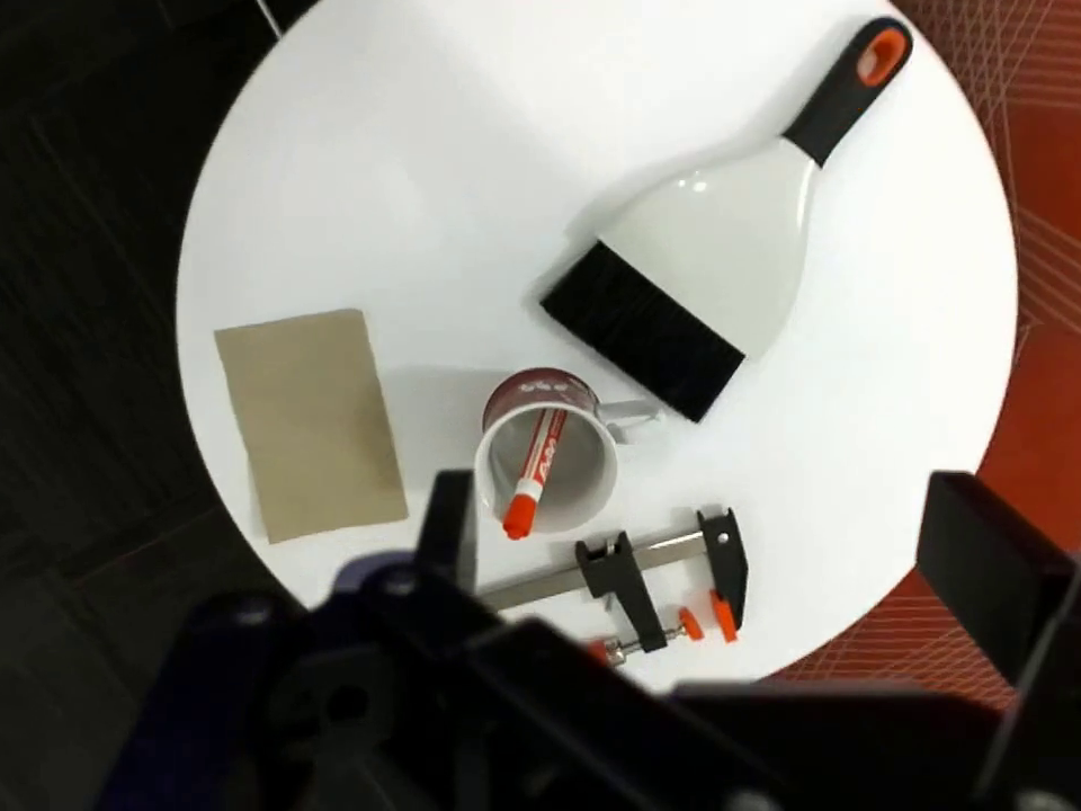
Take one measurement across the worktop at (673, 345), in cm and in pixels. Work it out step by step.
Real size: about 60.7 cm
Edge pixels: (177, 345), (1012, 345)
Size in the image = 1012 - 177 = 835 px
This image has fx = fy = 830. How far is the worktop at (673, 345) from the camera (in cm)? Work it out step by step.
Depth = focal length * real size / size in the image = 830 * 60.7 / 835 = 60.3 cm
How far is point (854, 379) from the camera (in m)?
0.617
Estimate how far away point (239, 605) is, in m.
0.106
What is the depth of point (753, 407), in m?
0.619
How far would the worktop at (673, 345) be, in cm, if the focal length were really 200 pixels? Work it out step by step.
Depth = focal length * real size / size in the image = 200 * 60.7 / 835 = 14.5 cm
